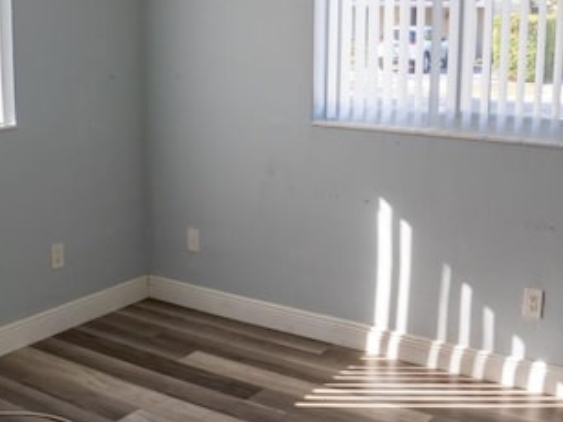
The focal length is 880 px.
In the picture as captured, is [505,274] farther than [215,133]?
No

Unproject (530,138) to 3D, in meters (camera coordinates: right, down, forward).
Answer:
(0.99, -0.29, 3.46)

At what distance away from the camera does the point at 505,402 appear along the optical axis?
353 centimetres

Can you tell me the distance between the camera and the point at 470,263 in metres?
3.69

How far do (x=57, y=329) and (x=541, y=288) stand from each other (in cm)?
226

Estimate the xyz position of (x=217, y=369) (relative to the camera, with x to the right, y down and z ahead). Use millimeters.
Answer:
(-278, 688, 3858)

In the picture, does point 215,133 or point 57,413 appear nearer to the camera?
point 57,413

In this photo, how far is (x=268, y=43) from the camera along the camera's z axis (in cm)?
407

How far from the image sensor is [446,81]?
11.9 feet

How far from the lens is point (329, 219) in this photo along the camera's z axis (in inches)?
159

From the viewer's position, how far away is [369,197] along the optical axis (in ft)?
12.8

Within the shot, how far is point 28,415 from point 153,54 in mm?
1932

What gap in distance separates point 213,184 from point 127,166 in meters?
0.48

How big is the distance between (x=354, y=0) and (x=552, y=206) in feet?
4.00

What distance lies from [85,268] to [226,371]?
1.01 meters

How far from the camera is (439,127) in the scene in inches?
145

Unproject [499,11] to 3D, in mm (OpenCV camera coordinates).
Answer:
(855, -780, 3415)

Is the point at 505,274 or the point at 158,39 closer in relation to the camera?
the point at 505,274

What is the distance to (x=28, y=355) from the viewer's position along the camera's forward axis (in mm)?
4008

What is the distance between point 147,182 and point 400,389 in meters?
1.80

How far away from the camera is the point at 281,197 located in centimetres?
419
